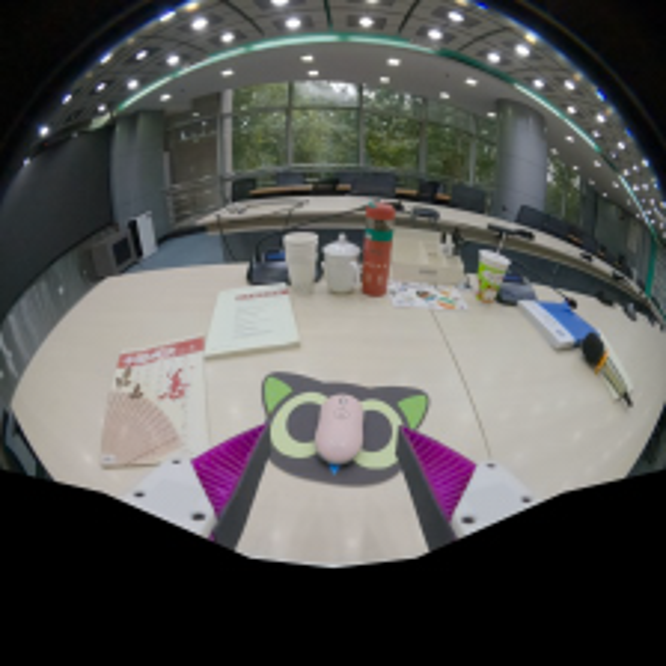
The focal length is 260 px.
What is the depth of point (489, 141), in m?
3.63
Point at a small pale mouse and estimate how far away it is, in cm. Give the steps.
Location: (337, 438)
Edges: (319, 429), (361, 429)
Size in the image = 361 − 319 = 42 px
Physical size ≈ 5.0 cm
Distance from the camera = focal length × physical size / size in the image = 260 × 5.0 / 42 = 31.0 cm
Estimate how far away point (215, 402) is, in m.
0.36
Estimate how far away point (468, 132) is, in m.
3.61
